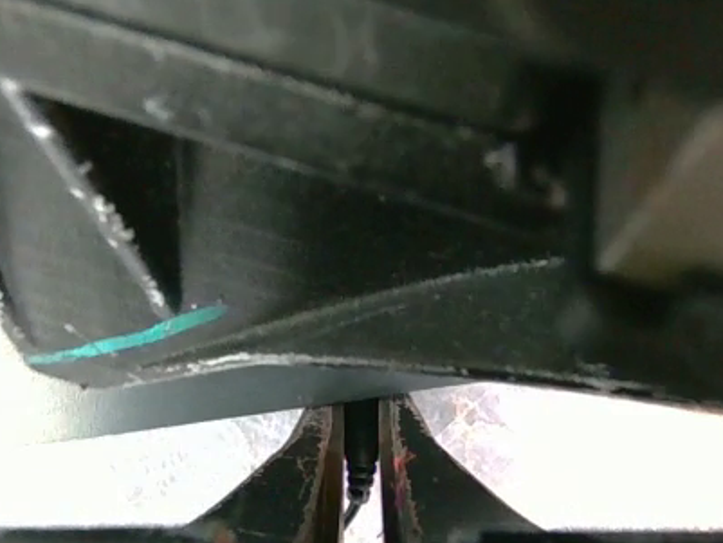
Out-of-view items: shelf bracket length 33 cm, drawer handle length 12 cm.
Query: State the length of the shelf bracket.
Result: The shelf bracket is 33 cm long.
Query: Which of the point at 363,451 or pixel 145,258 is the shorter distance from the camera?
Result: pixel 145,258
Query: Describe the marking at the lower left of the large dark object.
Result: A teal, slightly curved streak
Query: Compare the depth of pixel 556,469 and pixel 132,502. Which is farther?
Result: pixel 556,469
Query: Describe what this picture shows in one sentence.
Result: A close-up of a scuffed dark plastic object with a teal streak fills the upper part of the view, while dark gripper fingers and a black cable end appear below against a bright, pale surface.
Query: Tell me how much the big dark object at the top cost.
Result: The photo can't show what it cost.
